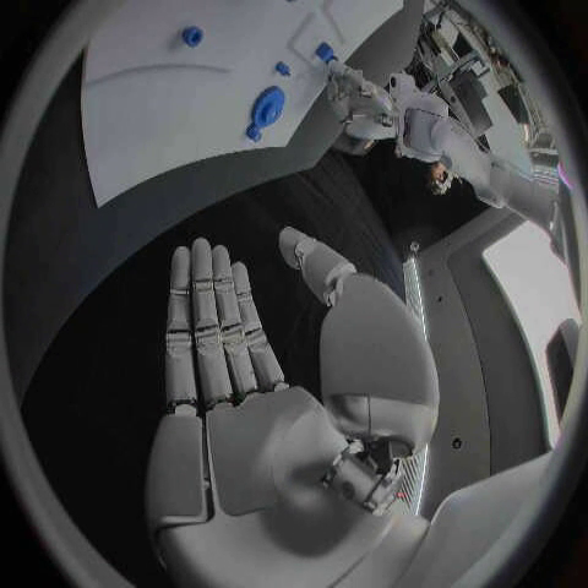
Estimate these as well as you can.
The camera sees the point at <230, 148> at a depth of 0.223 m.
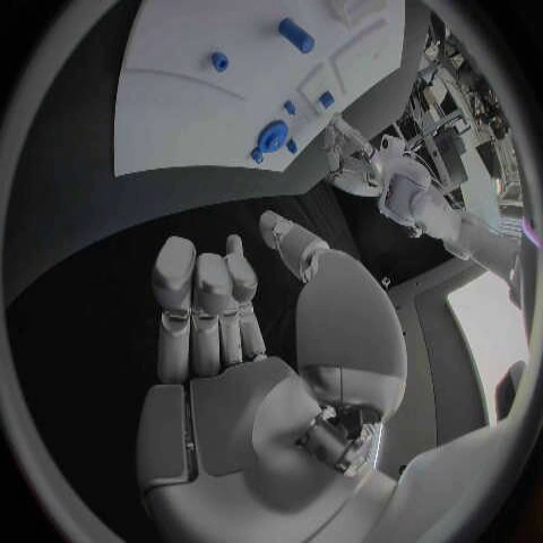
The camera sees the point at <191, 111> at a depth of 0.122 m.
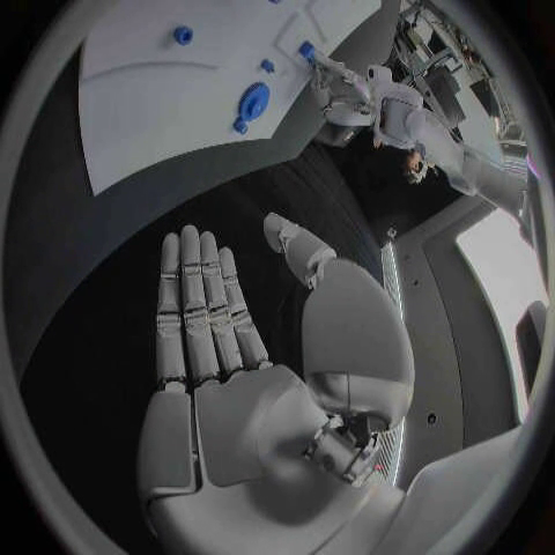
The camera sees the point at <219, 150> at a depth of 0.254 m.
